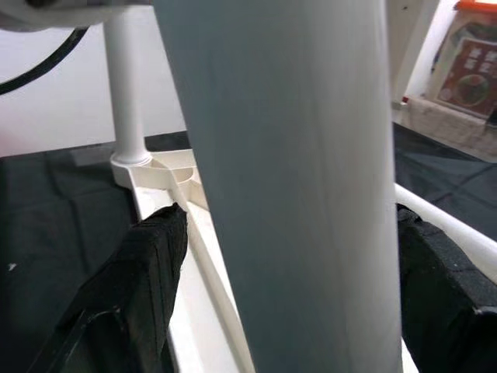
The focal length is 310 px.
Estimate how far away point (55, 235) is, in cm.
34.5
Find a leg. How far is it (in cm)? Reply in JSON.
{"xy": [287, 194], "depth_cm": 5.4}
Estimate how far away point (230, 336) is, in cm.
25.9
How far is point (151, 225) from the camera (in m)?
0.087
